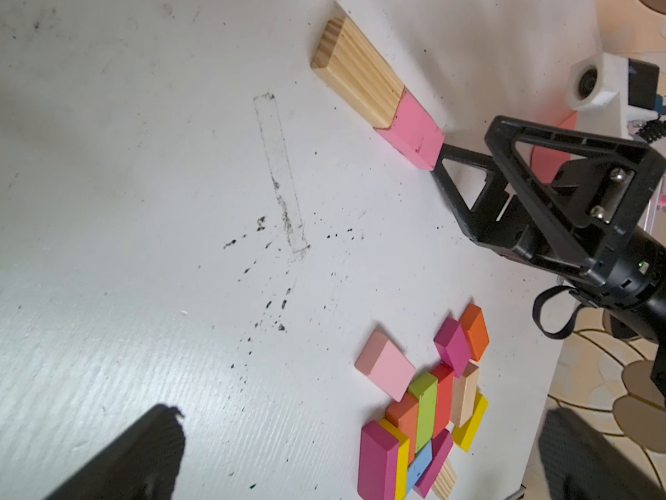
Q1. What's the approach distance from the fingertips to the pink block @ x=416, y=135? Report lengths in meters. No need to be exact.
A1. Approx. 0.19 meters

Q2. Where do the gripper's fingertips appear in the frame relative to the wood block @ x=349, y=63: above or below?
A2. Below

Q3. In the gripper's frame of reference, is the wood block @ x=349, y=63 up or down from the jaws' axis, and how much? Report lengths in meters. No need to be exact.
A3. 0.06 meters up

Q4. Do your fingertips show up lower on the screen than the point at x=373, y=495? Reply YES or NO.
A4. NO

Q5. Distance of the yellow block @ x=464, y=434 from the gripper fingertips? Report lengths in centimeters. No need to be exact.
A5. Approx. 40 centimeters

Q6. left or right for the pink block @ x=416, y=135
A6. Right

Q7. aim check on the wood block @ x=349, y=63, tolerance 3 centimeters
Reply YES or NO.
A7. NO

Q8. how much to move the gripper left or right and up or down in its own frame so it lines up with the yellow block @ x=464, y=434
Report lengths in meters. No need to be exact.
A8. 0.12 meters to the right, 0.32 meters down

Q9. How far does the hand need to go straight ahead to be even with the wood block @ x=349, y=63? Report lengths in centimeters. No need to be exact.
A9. Approx. 15 centimeters

